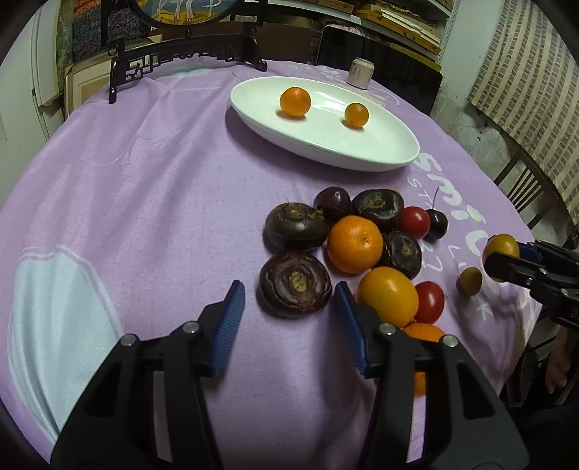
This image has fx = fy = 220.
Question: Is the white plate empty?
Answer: No, there are two small orange fruits on it.

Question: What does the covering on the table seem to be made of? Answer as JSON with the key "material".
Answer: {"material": "fabric"}

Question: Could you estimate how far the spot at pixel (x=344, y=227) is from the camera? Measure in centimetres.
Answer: 13.6

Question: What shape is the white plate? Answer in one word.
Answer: Oval

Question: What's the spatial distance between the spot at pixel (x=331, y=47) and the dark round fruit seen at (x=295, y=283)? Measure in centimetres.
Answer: 350.6

